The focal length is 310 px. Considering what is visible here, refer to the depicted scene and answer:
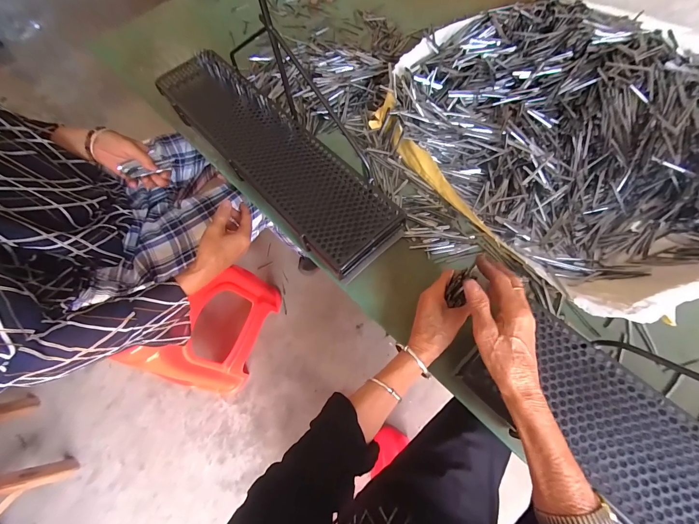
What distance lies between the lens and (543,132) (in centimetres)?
54.6

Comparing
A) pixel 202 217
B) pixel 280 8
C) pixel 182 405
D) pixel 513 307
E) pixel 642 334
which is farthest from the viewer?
pixel 182 405

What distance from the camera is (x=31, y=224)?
0.404m

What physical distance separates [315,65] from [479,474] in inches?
34.34

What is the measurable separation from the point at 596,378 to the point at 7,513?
1.528 meters

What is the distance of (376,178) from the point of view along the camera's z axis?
595mm

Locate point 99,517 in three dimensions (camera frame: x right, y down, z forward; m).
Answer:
(-0.796, 0.816, 0.973)

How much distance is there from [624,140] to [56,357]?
91.6cm

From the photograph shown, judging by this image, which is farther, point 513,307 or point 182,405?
point 182,405

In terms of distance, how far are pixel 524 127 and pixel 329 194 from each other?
374 mm

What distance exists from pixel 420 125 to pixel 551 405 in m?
0.482

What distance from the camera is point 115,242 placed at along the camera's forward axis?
0.522m

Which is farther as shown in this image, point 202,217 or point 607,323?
point 202,217

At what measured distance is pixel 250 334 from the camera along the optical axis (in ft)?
3.200

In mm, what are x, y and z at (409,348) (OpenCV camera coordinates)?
(81, 117, 413)

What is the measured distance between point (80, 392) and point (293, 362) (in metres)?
0.776

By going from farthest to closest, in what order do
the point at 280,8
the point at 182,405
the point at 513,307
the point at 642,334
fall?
the point at 182,405, the point at 280,8, the point at 642,334, the point at 513,307

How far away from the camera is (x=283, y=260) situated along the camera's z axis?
1205 mm

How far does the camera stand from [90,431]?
3.472 feet

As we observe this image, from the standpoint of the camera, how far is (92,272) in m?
0.519

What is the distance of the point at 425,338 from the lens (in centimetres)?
41.5

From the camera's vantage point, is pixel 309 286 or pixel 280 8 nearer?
pixel 280 8

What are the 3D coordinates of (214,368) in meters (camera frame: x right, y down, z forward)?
(-0.387, 0.304, 0.872)
